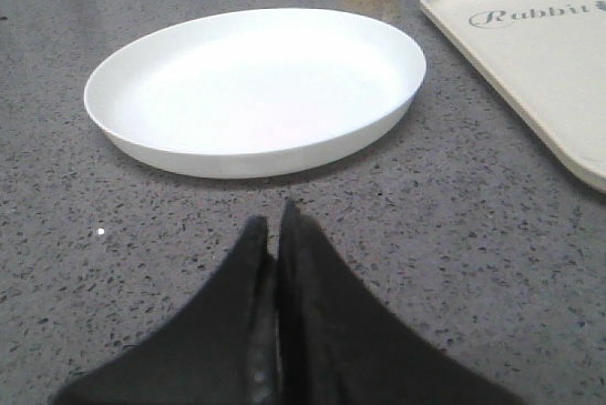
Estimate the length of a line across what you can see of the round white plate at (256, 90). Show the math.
Physical size ~ 16.9 cm
Edges: (87, 111), (423, 77)
Size in the image = sqrt((423 - 87)**2 + (111 - 77)**2) = 338 px
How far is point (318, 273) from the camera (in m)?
0.09
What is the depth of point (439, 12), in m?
0.40
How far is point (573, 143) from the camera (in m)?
0.24
